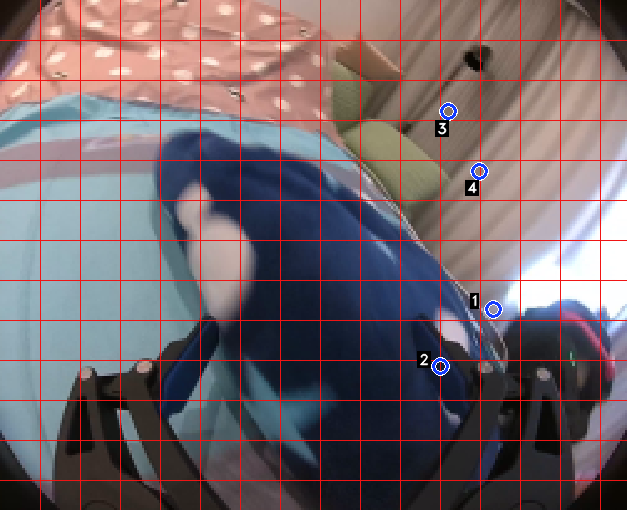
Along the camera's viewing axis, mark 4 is 95 centimetres out.
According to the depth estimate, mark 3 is 98 centimetres from the camera.
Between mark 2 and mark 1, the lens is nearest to mark 2.
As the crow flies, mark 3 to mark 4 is 36 centimetres.
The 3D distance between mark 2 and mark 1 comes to 127 centimetres.
